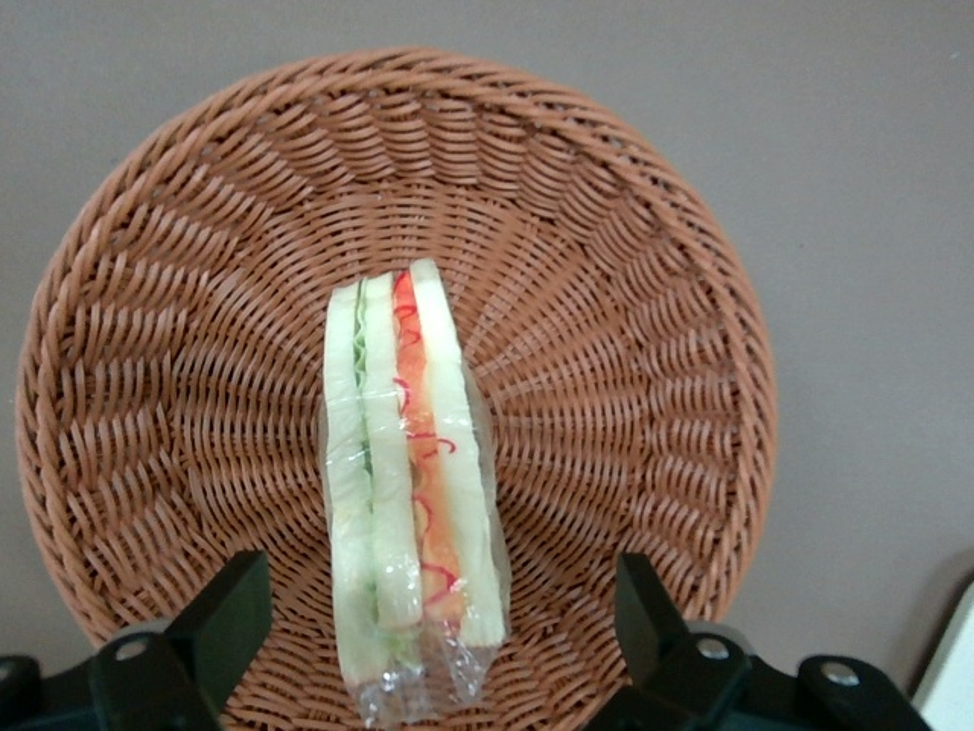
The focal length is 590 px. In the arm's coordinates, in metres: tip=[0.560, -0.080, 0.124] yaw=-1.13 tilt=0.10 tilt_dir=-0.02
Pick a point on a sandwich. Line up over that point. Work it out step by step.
Sandwich: at (404, 503)
Where the gripper would land: (447, 559)
Offset right in the image ≈ -0.014 m
Offset up in the image ≈ 0.013 m
Image right, in the arm's axes = (cos(yaw), sin(yaw)) = (cos(-1.13), sin(-1.13)) = (0.427, -0.904)
Image up, in the arm's axes = (-sin(yaw), cos(yaw)) = (0.904, 0.427)
Move = offset right × image right + offset up × image up = -0.014 × (0.427, -0.904) + 0.013 × (0.904, 0.427) = (0.006, 0.018) m
New position = tip + move = (0.560, -0.080) + (0.006, 0.018) = (0.566, -0.062) m
Length of the move = √(0.006² + 0.018²) = 0.019 m
Lined up before moving (within 0.02 m)? 0.019 < 0.02, so yes
